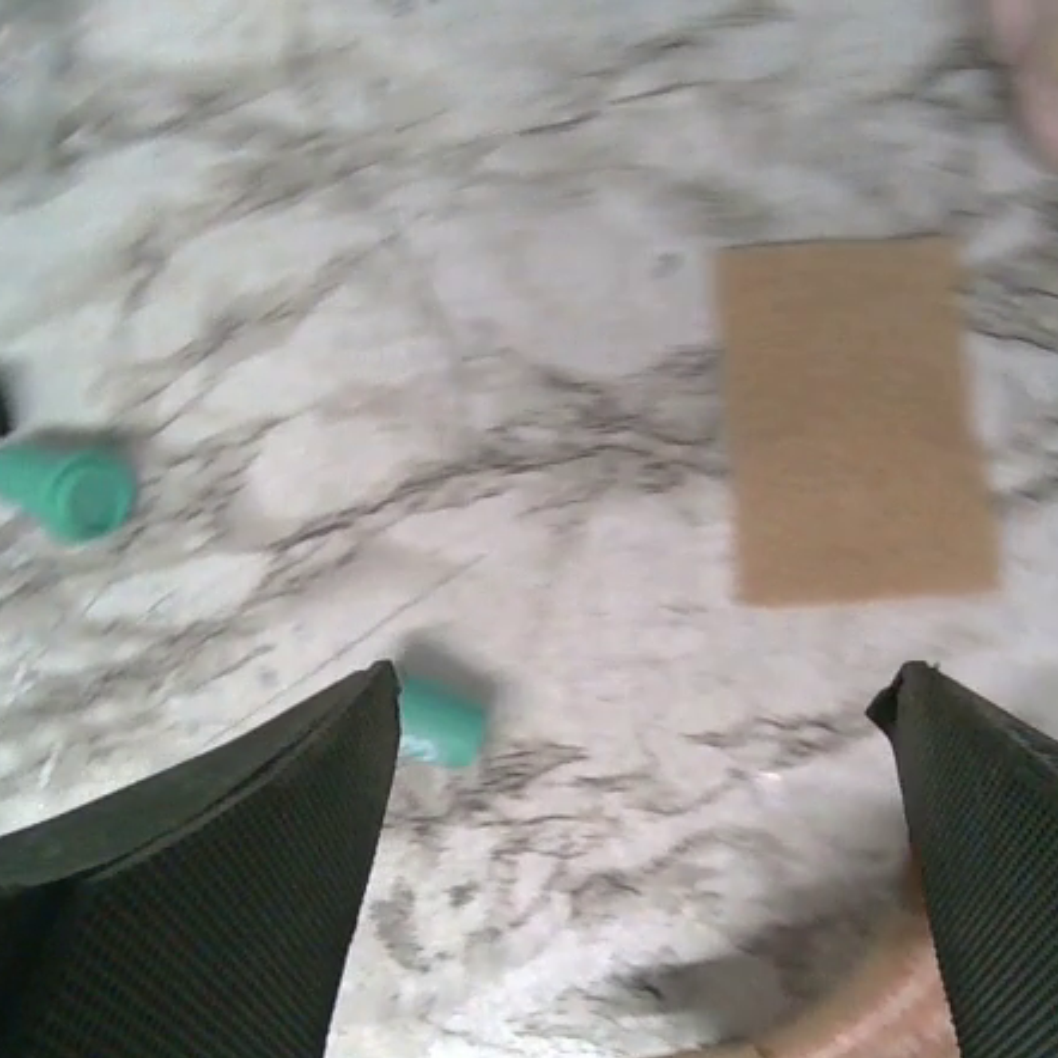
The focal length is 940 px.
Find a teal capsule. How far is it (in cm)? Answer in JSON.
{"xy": [444, 719], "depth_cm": 33.3}
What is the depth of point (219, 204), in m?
0.40
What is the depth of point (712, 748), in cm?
35.9
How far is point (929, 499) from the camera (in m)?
0.37
